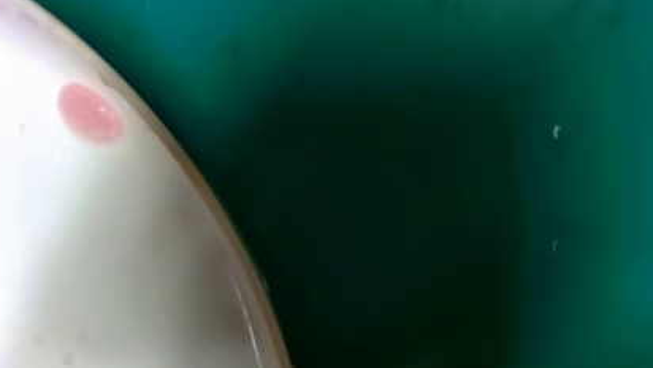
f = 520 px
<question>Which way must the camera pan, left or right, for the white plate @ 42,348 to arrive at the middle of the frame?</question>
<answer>Left.</answer>
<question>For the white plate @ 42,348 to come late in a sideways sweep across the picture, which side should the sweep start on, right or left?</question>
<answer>Right.</answer>
